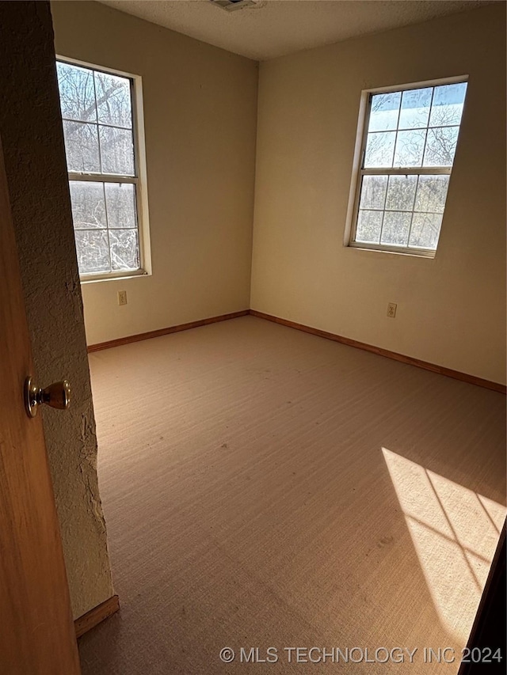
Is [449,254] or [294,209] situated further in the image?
[294,209]

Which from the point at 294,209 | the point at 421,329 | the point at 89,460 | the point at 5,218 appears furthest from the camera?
the point at 294,209

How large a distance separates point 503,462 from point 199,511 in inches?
61.7

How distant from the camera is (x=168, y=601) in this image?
1.29 m

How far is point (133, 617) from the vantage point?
1.23 m

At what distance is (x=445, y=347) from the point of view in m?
3.04

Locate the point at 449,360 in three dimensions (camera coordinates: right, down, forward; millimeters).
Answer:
(1495, 175, 3045)

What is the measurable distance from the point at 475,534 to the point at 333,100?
10.3 ft

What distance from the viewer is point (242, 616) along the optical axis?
4.13ft

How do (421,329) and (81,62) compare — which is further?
(421,329)

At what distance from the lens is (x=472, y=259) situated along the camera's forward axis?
2793mm

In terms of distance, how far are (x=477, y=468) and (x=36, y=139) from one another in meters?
2.23

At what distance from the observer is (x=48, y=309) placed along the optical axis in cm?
87

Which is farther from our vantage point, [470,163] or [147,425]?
[470,163]

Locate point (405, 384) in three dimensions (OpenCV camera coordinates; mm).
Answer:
(1100, 337, 2881)

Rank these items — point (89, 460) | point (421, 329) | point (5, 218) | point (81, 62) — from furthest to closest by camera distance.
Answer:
point (421, 329), point (81, 62), point (89, 460), point (5, 218)

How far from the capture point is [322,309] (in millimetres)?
3727

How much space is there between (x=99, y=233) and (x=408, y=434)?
2579 mm

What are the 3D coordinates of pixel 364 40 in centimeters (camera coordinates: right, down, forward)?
(82, -220, 295)

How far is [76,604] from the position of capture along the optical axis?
3.75ft

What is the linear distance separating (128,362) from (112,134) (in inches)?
66.6

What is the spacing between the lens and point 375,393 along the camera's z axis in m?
2.72

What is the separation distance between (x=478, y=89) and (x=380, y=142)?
0.72 m
